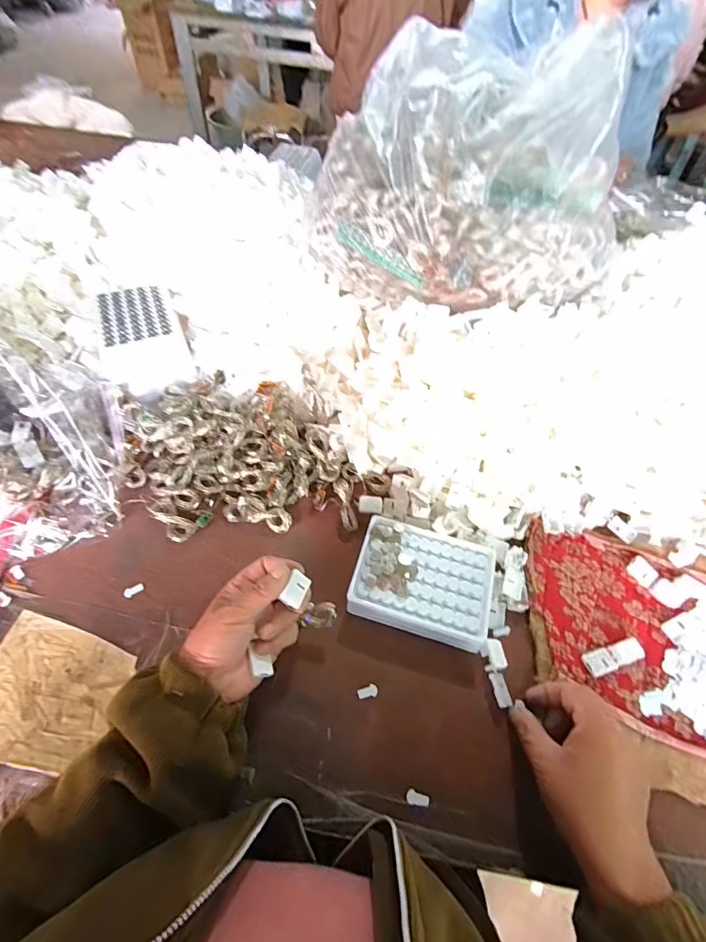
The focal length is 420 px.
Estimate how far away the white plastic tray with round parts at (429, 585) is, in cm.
41.2
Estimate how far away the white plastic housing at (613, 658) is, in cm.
38.8
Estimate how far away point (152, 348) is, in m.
0.505
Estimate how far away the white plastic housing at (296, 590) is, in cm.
34.9
